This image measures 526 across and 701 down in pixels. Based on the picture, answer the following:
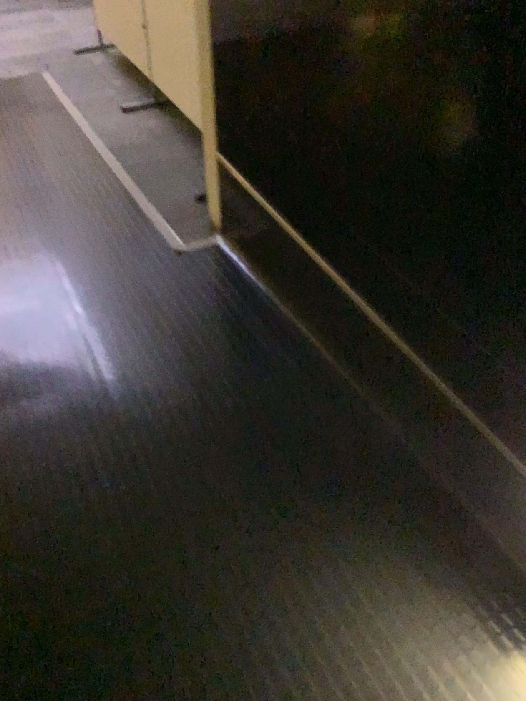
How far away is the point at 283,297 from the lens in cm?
216

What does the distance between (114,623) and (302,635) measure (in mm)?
382

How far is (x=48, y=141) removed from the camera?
3.62 m

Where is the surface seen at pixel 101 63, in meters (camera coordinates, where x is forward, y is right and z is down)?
(4.66, -1.12, -2.00)

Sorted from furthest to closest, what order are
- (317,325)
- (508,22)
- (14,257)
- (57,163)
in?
(57,163) > (14,257) > (317,325) > (508,22)

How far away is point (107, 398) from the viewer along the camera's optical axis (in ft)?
6.20

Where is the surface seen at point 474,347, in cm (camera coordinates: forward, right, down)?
(135, 42, 0)

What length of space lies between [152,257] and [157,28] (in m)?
1.67

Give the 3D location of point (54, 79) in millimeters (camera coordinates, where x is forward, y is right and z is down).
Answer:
(4416, -1377, -1797)

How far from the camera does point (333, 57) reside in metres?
1.51

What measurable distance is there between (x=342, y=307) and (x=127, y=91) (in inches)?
122

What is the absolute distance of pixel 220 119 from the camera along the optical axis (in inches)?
88.7

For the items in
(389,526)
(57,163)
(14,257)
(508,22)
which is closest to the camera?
(508,22)

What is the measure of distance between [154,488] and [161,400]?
1.03ft

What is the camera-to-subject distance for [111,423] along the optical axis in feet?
5.94

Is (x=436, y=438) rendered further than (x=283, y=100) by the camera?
No

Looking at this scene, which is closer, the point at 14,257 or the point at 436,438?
the point at 436,438

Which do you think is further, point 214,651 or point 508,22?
point 214,651

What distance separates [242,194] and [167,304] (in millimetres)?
452

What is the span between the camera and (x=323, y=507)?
5.12 feet

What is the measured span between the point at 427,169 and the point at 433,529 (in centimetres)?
78

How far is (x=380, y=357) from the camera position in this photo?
67.2 inches

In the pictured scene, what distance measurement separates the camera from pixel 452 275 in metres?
1.35
